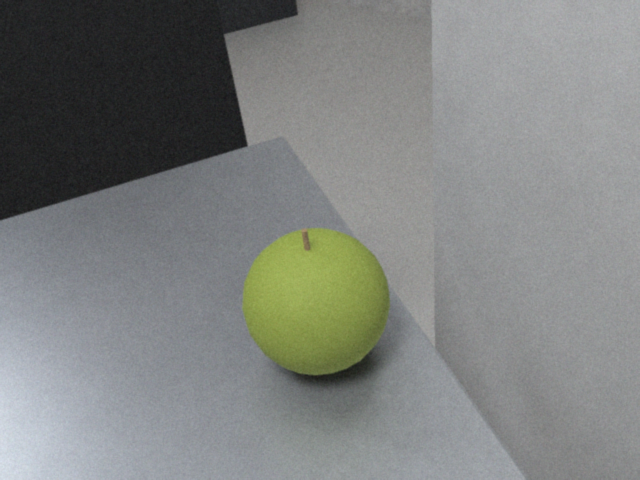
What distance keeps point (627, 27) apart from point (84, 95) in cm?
47.4

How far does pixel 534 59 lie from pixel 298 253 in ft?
0.645

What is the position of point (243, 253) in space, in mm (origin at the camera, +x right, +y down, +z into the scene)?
(-43, 8, 376)

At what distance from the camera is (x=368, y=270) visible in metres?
0.278

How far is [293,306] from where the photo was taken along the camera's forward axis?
0.266 m

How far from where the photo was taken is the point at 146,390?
0.308 meters

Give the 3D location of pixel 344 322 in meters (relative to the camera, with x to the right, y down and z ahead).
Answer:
(0.010, 0.033, 0.267)

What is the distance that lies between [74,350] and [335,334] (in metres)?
0.146

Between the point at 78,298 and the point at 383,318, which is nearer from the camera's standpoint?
the point at 383,318

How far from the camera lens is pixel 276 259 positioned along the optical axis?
0.912ft

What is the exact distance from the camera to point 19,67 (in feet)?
1.895

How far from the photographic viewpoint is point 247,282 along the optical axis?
286 millimetres

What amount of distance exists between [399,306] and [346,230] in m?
0.068

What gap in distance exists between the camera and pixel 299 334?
0.876 ft

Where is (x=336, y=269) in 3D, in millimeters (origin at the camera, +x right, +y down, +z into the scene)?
(7, 12, 271)

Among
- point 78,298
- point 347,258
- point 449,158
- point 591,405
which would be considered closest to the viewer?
point 347,258

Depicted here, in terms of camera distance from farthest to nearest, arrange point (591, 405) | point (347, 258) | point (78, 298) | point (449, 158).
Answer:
point (449, 158)
point (591, 405)
point (78, 298)
point (347, 258)

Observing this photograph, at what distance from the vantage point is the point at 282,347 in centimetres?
27.3

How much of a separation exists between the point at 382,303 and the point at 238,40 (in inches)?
103.48

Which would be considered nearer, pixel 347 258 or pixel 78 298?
pixel 347 258

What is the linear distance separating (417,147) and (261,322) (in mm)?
1743

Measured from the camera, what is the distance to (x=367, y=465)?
0.265 meters
